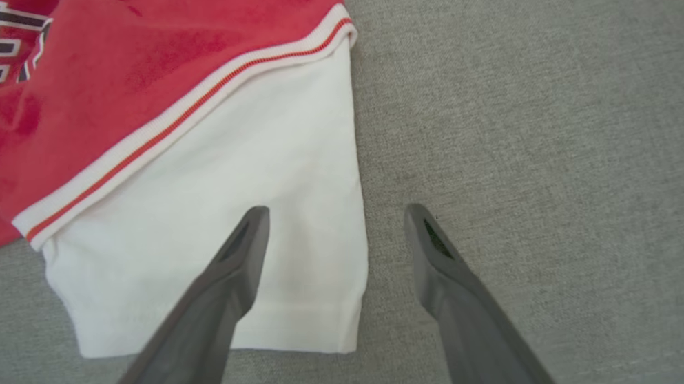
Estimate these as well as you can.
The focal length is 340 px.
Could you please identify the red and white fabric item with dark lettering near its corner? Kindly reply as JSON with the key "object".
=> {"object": "garment"}
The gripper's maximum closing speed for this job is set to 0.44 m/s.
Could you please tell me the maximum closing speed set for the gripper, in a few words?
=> 0.44 m/s
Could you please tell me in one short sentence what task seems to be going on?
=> The gripper seems to be handling or folding a piece of clothing.
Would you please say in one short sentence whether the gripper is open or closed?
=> The gripper is open.
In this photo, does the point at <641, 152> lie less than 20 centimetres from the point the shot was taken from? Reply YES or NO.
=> YES
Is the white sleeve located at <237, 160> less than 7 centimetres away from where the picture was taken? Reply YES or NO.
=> NO
